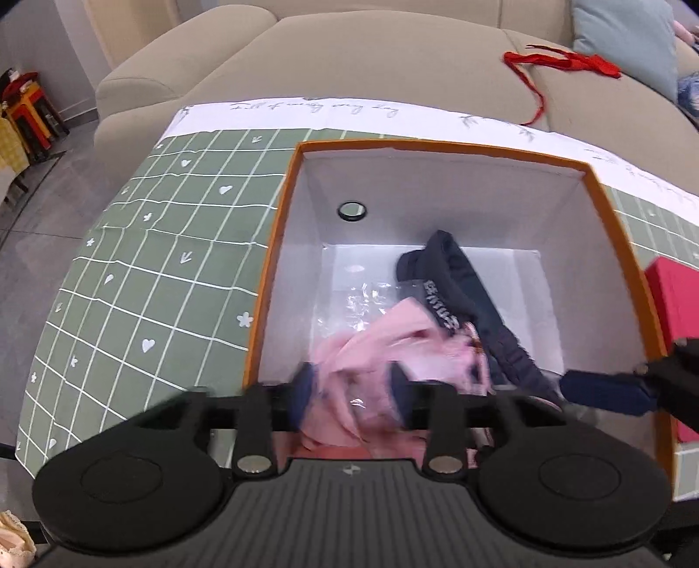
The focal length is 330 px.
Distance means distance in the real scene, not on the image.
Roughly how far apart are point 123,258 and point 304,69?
0.470 m

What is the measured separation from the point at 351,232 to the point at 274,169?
0.152m

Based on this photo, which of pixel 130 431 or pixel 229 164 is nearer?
pixel 130 431

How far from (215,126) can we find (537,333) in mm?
503

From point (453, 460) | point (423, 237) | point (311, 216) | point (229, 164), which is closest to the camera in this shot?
point (453, 460)

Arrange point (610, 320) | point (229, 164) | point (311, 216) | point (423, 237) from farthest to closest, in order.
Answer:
point (229, 164)
point (423, 237)
point (311, 216)
point (610, 320)

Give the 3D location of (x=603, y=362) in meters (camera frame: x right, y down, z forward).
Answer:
(0.176, 0.049, 0.173)

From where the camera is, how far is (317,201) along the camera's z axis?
9.57 inches

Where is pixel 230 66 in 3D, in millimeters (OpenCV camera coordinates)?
(-274, -516, 577)

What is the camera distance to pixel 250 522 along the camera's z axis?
43 mm

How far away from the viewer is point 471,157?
0.197 metres

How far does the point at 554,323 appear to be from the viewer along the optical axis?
9.68 inches

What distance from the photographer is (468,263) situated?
261mm

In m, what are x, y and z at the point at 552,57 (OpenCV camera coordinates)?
(0.467, -0.545, 0.496)

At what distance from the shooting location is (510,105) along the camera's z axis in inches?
17.16

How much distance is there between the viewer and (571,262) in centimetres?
22.1

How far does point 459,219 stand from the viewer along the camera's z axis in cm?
25.5

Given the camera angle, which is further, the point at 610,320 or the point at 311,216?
the point at 311,216

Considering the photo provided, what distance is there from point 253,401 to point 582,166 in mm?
251

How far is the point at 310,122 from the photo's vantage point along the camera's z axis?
0.404 m

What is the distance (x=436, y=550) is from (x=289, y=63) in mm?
725

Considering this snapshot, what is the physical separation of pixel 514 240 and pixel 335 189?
16.8 centimetres
